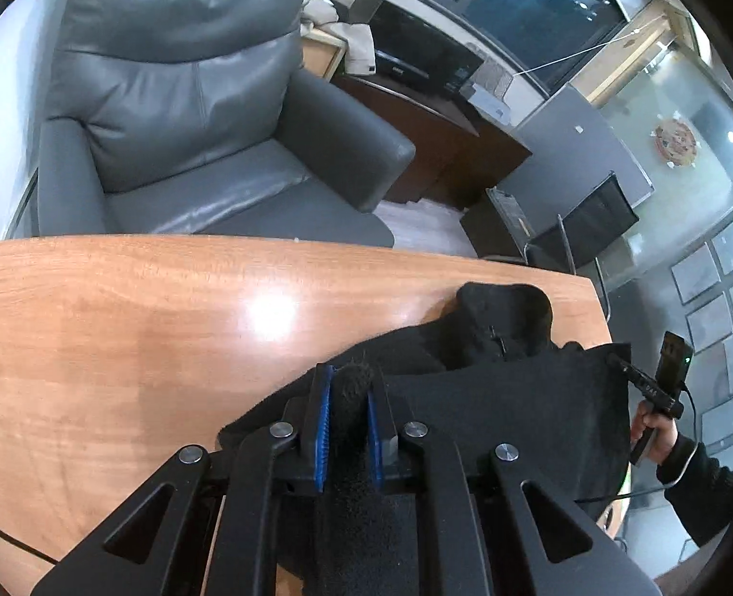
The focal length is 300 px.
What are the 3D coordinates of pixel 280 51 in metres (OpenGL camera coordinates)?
(-0.224, 0.680, -0.574)

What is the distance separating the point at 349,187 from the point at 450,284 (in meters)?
0.53

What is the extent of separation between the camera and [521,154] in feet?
4.67

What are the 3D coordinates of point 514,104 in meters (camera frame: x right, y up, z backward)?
(0.994, 1.260, -1.453)

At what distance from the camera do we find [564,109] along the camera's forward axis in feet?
4.37

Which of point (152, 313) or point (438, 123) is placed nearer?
point (152, 313)

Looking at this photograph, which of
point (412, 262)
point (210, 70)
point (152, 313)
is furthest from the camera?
point (210, 70)

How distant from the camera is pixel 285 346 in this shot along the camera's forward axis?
0.20m

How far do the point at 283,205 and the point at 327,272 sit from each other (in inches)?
19.60

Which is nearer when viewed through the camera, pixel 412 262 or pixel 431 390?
pixel 431 390

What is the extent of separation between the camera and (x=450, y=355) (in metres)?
0.24

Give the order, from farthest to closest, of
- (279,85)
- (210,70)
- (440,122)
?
(440,122)
(279,85)
(210,70)

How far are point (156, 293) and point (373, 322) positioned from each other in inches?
6.75

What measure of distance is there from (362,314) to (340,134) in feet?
2.00

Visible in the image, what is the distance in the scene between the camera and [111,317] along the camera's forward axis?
14.3 cm

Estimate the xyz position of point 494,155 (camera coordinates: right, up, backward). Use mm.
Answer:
(729, 791, -1411)

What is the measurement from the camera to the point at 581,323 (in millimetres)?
518

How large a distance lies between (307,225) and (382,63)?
2.781ft

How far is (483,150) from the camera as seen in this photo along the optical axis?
1.37 meters

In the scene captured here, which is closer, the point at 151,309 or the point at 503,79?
the point at 151,309

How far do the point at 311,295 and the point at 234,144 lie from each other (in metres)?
0.69

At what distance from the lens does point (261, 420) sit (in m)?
0.15

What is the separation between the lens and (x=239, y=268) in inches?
8.09
